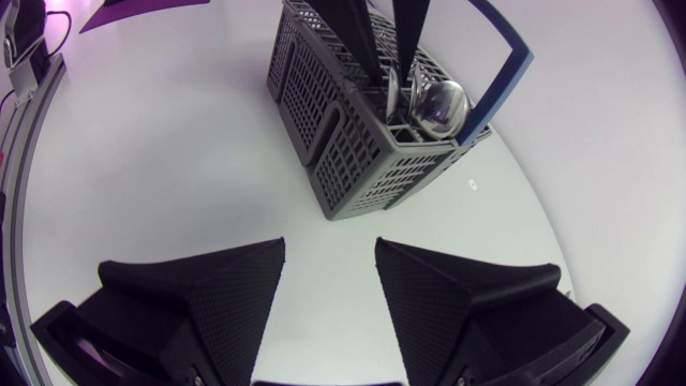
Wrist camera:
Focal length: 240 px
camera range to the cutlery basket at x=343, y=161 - 19cm
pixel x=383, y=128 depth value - 14cm
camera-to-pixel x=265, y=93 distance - 29cm
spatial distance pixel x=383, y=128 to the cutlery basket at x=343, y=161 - 6cm
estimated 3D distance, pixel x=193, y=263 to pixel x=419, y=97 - 14cm
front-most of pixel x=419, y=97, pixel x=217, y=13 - Pixel x=419, y=97
